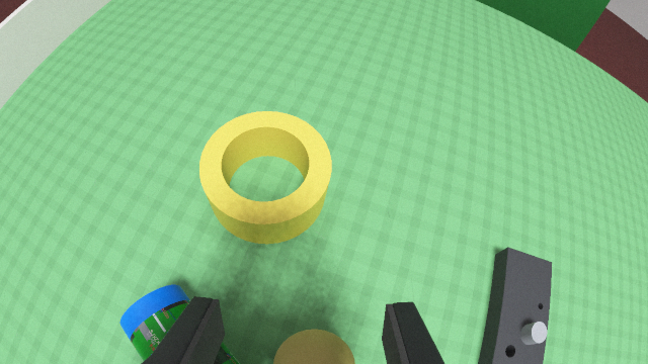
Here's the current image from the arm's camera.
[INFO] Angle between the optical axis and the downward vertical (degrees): 30
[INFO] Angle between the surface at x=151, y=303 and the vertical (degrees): 74
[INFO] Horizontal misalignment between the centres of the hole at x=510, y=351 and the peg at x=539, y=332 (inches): 1
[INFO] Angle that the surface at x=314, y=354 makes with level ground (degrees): 22
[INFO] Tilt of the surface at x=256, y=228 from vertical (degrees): 1
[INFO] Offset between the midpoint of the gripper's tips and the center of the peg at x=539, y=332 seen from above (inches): 9
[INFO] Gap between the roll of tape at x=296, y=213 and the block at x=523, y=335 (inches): 7
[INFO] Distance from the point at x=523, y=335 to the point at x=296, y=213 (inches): 9
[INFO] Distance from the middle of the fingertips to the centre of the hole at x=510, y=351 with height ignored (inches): 8
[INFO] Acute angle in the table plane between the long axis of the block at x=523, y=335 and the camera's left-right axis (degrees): 71
